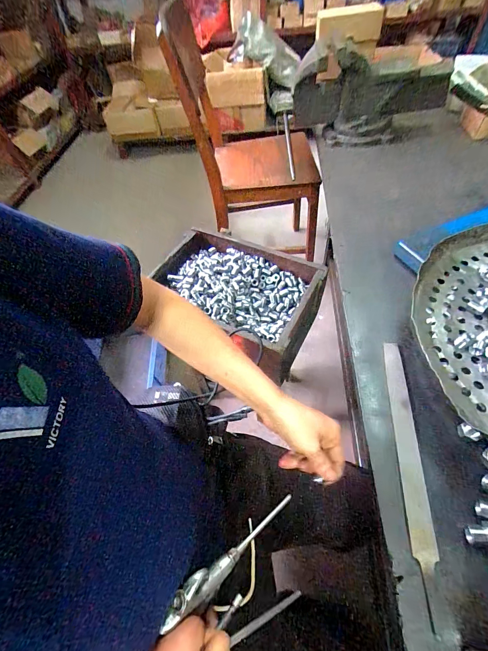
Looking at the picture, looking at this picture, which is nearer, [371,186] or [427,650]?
[427,650]

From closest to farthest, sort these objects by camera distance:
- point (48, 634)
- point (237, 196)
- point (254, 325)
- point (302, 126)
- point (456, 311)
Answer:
point (48, 634), point (456, 311), point (254, 325), point (302, 126), point (237, 196)

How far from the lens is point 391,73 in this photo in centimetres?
68.9

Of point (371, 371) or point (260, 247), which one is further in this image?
point (260, 247)

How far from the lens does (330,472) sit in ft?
1.174

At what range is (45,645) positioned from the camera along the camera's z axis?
25.6 centimetres

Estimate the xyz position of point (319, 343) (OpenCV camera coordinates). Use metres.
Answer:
(0.280, 0.066, 1.110)

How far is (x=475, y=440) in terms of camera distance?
34.5 cm

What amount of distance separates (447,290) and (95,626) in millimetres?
564

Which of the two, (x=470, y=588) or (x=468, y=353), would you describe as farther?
(x=468, y=353)

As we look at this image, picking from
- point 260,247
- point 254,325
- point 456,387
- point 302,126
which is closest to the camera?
point 456,387

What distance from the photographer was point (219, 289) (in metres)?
0.632

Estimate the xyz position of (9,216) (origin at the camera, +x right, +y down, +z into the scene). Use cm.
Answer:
(-17.8, -8.3, 22.6)

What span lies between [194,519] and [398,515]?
0.809 ft

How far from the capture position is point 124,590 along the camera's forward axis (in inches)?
12.07

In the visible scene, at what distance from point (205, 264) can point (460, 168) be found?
0.723 metres

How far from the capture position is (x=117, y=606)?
0.295m

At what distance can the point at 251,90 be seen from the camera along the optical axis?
6.560 feet

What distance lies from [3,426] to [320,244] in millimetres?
1368

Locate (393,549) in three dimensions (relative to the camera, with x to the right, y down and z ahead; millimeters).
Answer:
(152, 228, 304)

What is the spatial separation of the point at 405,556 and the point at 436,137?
1.006m

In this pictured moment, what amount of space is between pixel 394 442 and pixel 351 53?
0.803 m

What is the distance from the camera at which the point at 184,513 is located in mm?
388
